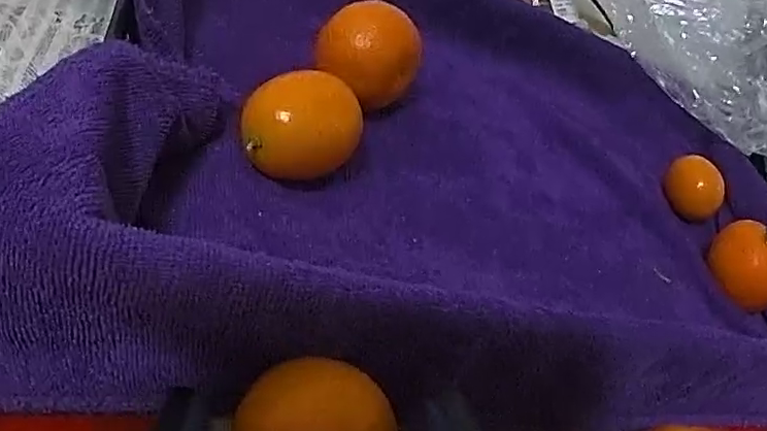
The real width of the small orange at (304, 121) is roughly 3.5 centimeters.
When the purple towel and the small orange at (304, 121) are compared by camera distance, the farther is the small orange.
